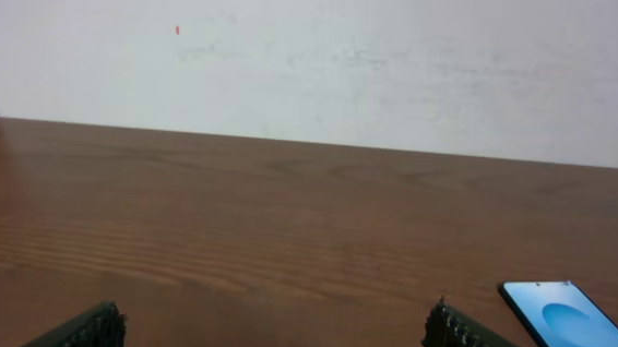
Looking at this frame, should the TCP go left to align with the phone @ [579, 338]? No.
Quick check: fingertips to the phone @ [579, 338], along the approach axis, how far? 13.6 centimeters.
